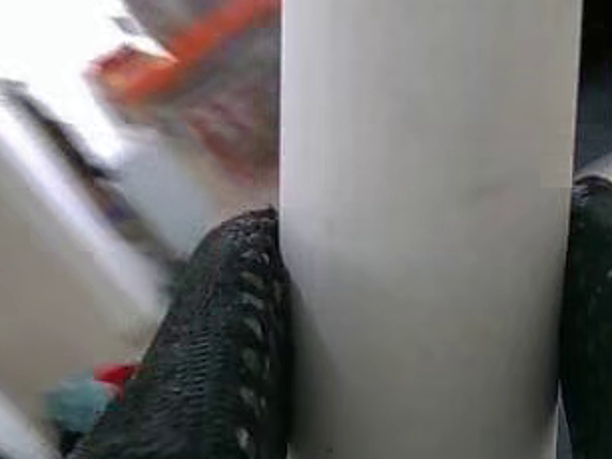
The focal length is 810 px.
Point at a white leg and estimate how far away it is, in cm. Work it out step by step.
Pixel: (441, 220)
Opposite edges: (283, 213), (568, 221)
Apparent size = sqrt((568 - 283)^2 + (221 - 213)^2) = 285 px
Actual size: about 2.9 cm
Depth = focal length * actual size / apparent size = 810 * 2.9 / 285 = 8.2 cm
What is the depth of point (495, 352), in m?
0.079
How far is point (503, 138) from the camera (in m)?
0.074
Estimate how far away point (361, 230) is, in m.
0.077
